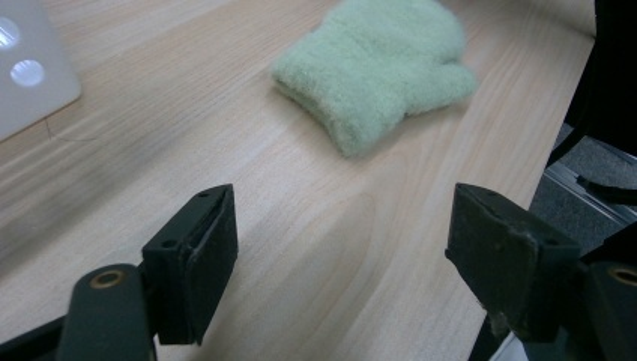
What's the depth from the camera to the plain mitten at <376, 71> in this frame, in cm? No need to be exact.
roughly 15 cm

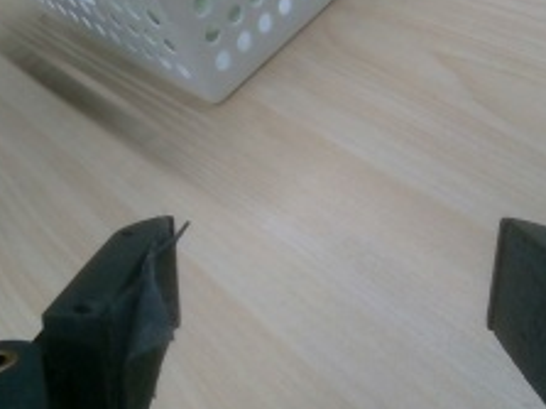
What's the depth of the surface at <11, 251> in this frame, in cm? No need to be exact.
roughly 26 cm

